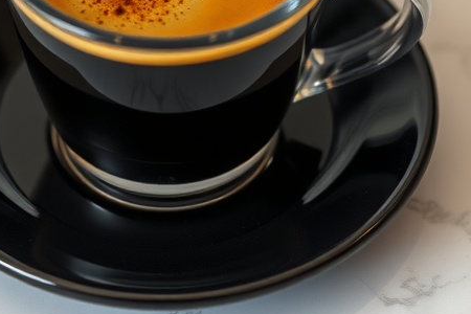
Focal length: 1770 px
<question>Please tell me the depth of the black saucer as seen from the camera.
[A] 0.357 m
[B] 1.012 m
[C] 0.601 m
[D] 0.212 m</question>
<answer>A</answer>
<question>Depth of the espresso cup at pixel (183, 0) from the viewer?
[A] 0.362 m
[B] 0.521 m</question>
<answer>A</answer>
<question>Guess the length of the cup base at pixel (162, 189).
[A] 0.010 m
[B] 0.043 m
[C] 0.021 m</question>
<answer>B</answer>
